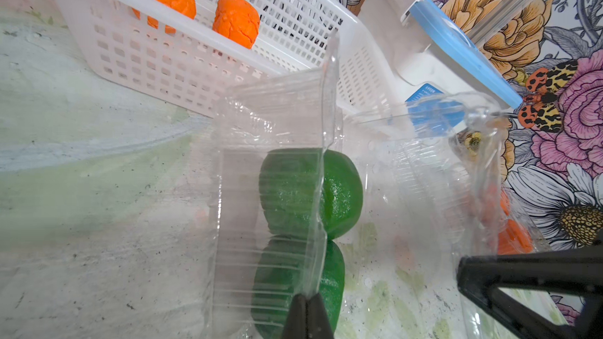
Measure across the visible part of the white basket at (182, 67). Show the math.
True size ≈ 34.6 cm
Opposite edges: (77, 41), (374, 41)
Apparent size = 374 - 77 = 297 px
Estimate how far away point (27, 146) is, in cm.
15.8
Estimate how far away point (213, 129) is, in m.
0.244
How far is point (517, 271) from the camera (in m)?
0.119
